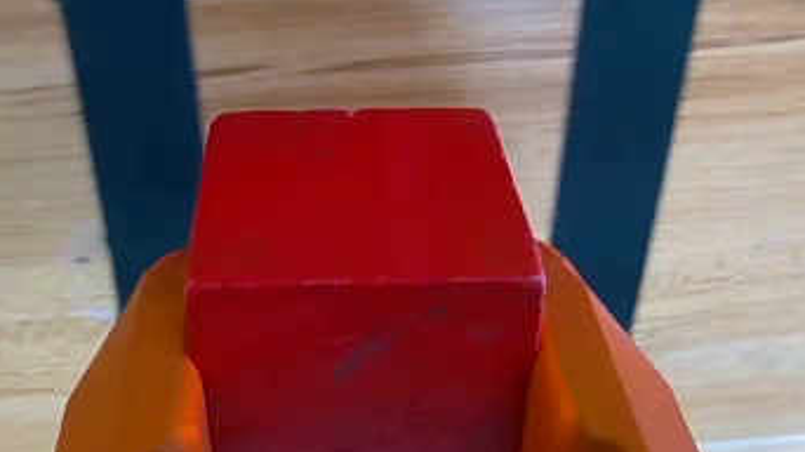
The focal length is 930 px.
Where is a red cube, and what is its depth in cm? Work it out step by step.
Pixel: (368, 271)
Endpoints: (189, 313), (539, 307)
Size in pixels = sqrt((539 - 189)^2 + (313 - 307)^2) = 350 px
Physical size ≈ 3.9 cm
Distance = focal length * physical size / size in pixels = 930 * 3.9 / 350 = 10.4 cm
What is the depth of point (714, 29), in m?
0.151
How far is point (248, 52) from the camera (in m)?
0.150
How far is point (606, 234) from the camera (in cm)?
17.3
